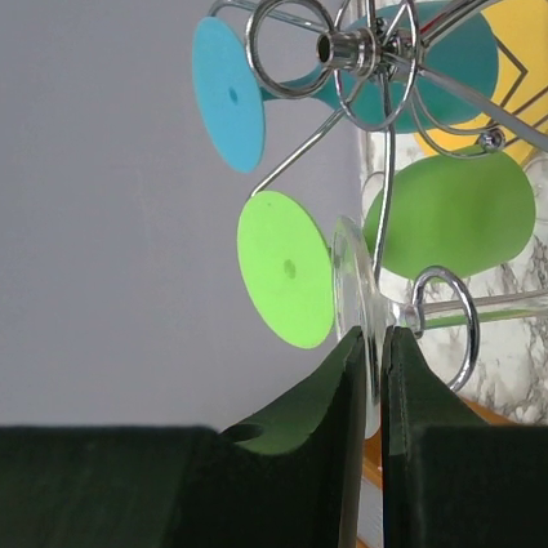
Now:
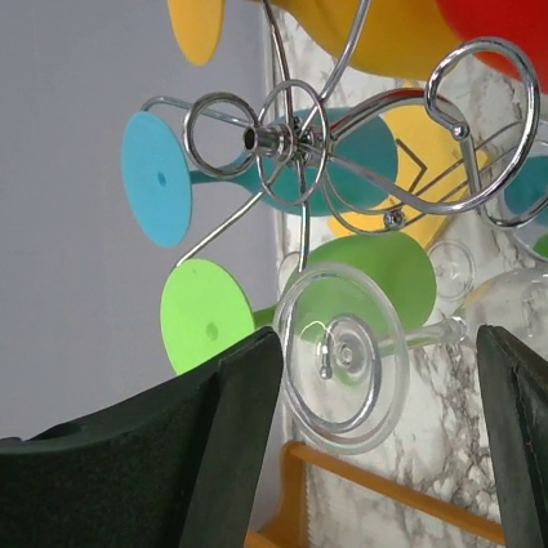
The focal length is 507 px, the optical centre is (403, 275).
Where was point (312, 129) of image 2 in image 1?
[399, 33]
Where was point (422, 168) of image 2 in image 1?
[522, 72]
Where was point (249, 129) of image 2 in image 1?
[323, 36]
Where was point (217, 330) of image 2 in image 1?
[294, 268]
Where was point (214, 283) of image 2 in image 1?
[290, 217]
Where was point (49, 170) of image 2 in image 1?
[135, 82]
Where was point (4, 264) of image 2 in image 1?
[102, 179]
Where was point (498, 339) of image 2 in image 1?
on the gripper
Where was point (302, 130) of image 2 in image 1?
[387, 36]
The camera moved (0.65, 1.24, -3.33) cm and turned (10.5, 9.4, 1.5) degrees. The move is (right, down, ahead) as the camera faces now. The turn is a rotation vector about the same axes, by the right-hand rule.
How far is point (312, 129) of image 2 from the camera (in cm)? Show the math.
Match in image 1: (399, 33)
Lens distortion: small
With the camera's turn undone = (399, 33) rotated by (-10.5, -9.4, -1.5) degrees = (313, 138)
Disparity in y = 138 - 129 = 9 px, too small to triangulate
Depth ≈ 22.6 cm
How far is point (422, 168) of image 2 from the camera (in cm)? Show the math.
Match in image 1: (522, 72)
Lens distortion: small
With the camera's turn undone = (522, 72) rotated by (-10.5, -9.4, -1.5) degrees = (429, 175)
Disparity in x = 429 - 422 = 7 px, too small to triangulate
Depth ≈ 56.6 cm
